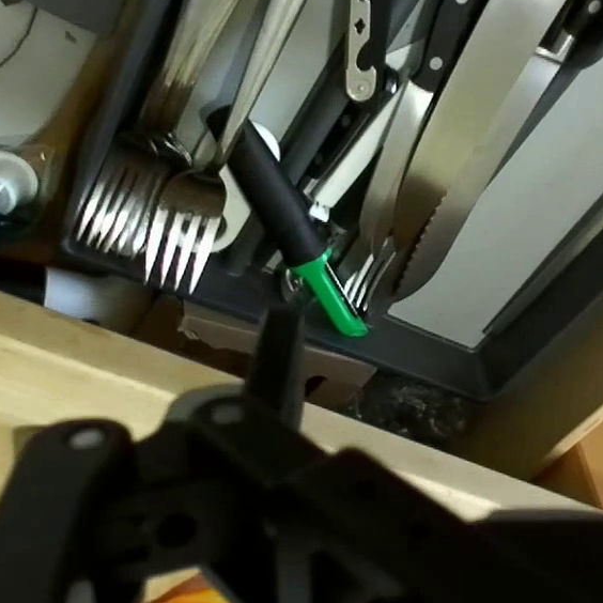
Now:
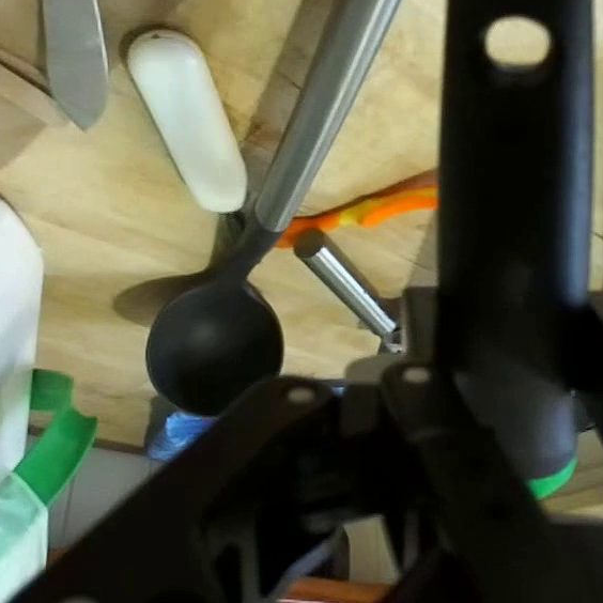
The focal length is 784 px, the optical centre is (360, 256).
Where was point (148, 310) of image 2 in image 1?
out of view
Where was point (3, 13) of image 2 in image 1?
out of view
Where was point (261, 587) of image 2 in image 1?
on the gripper
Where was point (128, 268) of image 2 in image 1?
out of view
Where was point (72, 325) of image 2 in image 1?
out of view
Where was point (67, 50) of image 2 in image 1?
out of view
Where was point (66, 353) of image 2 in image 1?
out of view
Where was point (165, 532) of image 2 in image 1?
on the gripper
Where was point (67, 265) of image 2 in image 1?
out of view
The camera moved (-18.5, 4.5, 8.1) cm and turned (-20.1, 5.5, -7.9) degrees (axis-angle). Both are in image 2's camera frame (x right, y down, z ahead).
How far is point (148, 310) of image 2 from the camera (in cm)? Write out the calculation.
Same point in image 1: out of view, so can't triangulate
Estimated depth ≈ 51.2 cm
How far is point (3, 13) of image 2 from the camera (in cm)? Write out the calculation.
Same point in image 1: out of view, so can't triangulate
Estimated depth ≈ 29.1 cm
